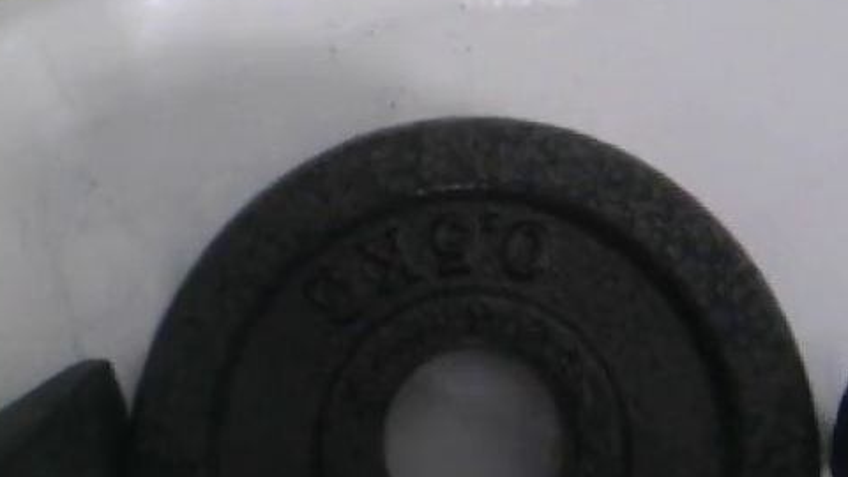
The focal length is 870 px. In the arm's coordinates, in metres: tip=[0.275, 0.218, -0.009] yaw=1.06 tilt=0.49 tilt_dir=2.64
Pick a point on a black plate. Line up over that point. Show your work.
Black plate: at (474, 403)
Going straight down, the gripper lands at: (492, 434)
Error right in the picture ≈ -0.002 m
Error up in the picture ≈ 0.004 m
Picture right, in the arm's axes = (cos(yaw), sin(yaw)) = (cos(1.06), sin(1.06)) = (0.489, 0.872)
Picture up, in the arm's axes = (-sin(yaw), cos(yaw)) = (-0.872, 0.489)
Move = error right · picture right + error up · picture up = -0.002 · (0.489, 0.872) + 0.004 · (-0.872, 0.489) = (-0.004, 0.000) m
Goal = tip + move = (0.275, 0.218) + (-0.004, 0.000) = (0.271, 0.218) m
Distance to move = √((-0.004)² + 0.000²) = 0.004 m
Lined up to begin with (within 0.02 m)? 0.004 < 0.02, so yes
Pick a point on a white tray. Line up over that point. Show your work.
White tray: at (628, 18)
Going straight down, the gripper lands at: (492, 434)
Error right in the picture ≈ 0.019 m
Error up in the picture ≈ 0.060 m
Picture right, in the arm's axes = (cos(yaw), sin(yaw)) = (cos(1.06), sin(1.06)) = (0.489, 0.872)
Picture up, in the arm's axes = (-sin(yaw), cos(yaw)) = (-0.872, 0.489)
Move = error right · picture right + error up · picture up = 0.019 · (0.489, 0.872) + 0.060 · (-0.872, 0.489) = (-0.043, 0.046) m
Goal = tip + move = (0.275, 0.218) + (-0.043, 0.046) = (0.232, 0.264) m
Distance to move = √((-0.043)² + 0.046²) = 0.063 m
Lined up to begin with (within 0.02 m)? 0.063 ≥ 0.02, so no
